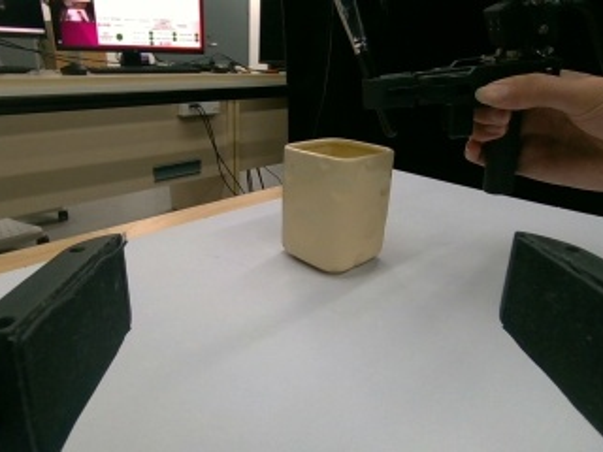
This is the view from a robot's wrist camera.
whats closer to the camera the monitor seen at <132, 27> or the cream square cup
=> the cream square cup
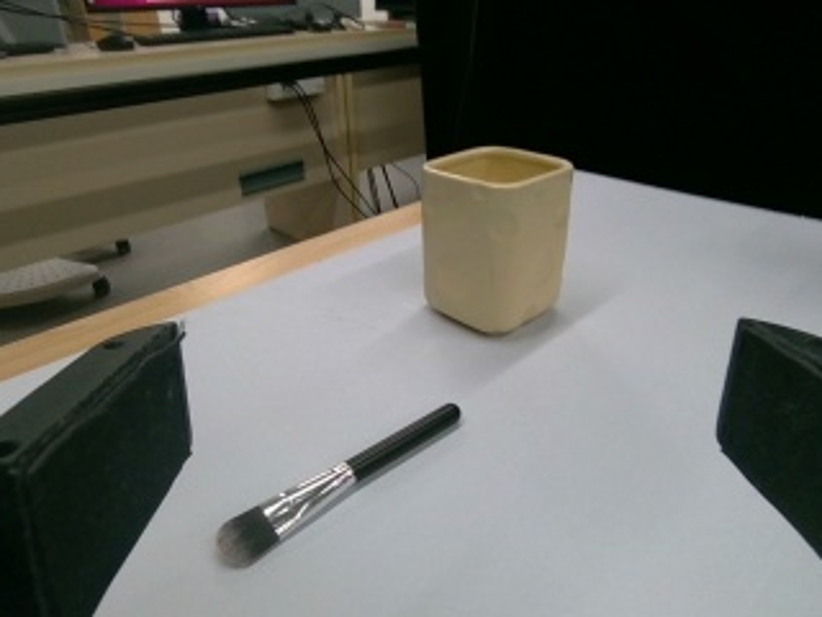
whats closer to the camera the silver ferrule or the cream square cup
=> the silver ferrule
